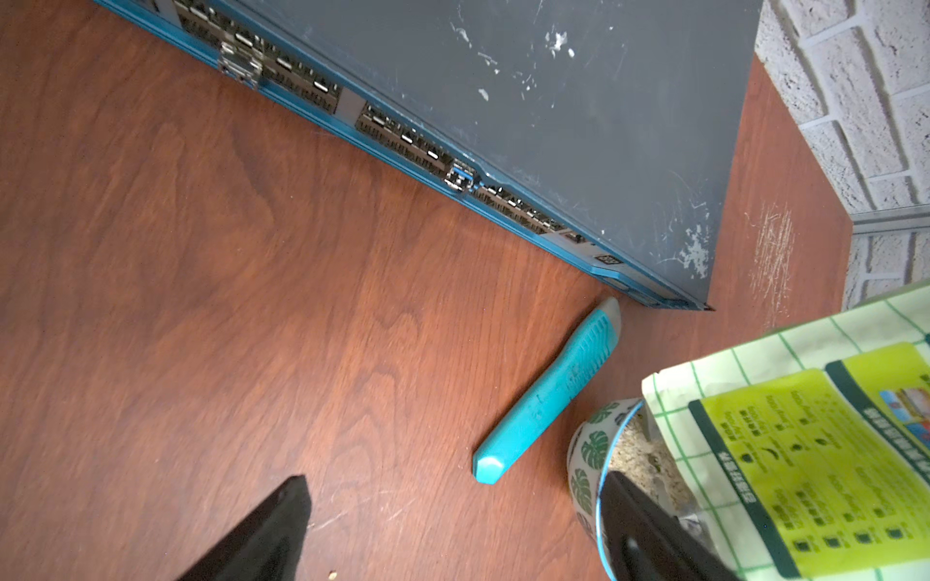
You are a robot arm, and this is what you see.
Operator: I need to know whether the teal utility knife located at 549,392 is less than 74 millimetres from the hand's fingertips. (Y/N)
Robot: N
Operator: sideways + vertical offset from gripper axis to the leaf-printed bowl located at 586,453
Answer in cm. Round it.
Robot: right by 8 centimetres and down by 9 centimetres
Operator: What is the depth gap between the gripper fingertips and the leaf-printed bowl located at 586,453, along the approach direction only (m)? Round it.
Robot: 0.08 metres
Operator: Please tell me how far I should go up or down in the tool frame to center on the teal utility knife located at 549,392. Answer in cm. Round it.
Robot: down by 6 centimetres
